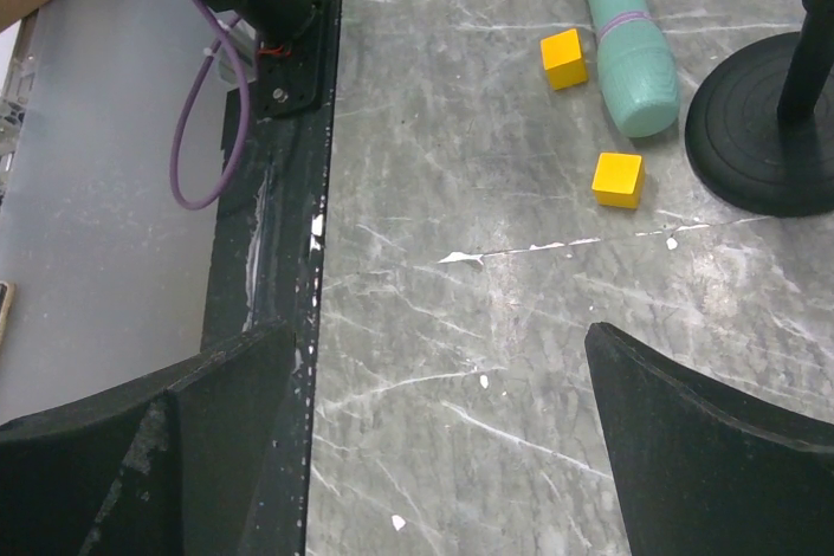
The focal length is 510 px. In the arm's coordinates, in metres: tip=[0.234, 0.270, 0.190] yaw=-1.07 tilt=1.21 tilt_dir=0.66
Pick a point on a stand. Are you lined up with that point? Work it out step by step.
Stand: at (802, 109)
Where the gripper would land if lowered vertically: (568, 384)
Offset right in the picture ≈ 0.141 m
Offset up in the picture ≈ 0.135 m
Picture right, in the arm's axes = (cos(yaw), sin(yaw)) = (cos(-1.07), sin(-1.07)) = (0.480, -0.877)
Picture up, in the arm's axes = (-sin(yaw), cos(yaw)) = (0.877, 0.480)
Move = offset right × picture right + offset up × picture up = 0.141 × (0.480, -0.877) + 0.135 × (0.877, 0.480) = (0.186, -0.059) m
Goal = tip + move = (0.234, 0.270) + (0.186, -0.059) = (0.420, 0.211) m
Length of the move = √(0.186² + (-0.059)²) = 0.195 m
Lined up (within 0.02 m)? 0.195 ≥ 0.02, so no
